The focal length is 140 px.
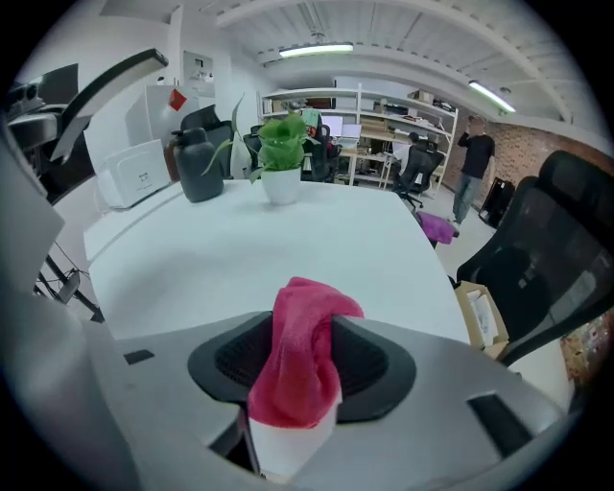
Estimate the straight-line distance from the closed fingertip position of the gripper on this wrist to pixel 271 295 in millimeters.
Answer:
61

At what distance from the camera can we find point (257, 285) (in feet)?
0.56

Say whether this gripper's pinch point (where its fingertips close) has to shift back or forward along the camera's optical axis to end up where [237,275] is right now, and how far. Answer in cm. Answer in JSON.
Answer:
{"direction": "forward", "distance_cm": 7.4}

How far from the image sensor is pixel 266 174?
0.936ft

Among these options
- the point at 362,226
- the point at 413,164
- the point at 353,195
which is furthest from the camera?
the point at 413,164

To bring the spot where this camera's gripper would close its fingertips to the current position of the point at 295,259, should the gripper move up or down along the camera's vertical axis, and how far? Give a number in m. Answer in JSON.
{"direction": "up", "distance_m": 0.029}

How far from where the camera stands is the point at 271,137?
24.2 cm

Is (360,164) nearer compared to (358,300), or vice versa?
(358,300)

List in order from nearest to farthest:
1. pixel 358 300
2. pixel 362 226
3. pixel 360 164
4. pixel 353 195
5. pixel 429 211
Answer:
pixel 358 300 < pixel 362 226 < pixel 353 195 < pixel 429 211 < pixel 360 164

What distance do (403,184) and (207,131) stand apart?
2369 mm

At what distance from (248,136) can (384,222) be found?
7.434 feet

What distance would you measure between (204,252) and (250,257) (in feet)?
0.29

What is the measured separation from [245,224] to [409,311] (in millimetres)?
301

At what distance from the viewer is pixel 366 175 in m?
2.69

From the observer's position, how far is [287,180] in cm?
29.8

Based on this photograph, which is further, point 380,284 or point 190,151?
point 190,151

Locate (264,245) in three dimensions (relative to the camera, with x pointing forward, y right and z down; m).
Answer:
(0.230, -0.065, 0.004)

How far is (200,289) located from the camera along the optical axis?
0.528ft

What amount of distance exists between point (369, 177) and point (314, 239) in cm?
298.8

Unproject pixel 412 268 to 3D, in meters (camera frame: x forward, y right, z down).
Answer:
(0.183, 0.159, 0.039)

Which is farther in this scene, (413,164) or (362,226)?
(413,164)

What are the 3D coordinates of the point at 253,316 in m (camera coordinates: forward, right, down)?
(0.087, -0.034, 0.050)

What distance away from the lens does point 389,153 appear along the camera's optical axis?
2102 mm

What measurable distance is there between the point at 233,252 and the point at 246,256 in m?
0.03

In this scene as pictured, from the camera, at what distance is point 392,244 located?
0.746 ft

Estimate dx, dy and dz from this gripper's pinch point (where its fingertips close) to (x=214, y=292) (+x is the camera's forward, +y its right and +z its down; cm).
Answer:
(5.3, -10.6, 0.9)

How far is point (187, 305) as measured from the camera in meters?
0.14
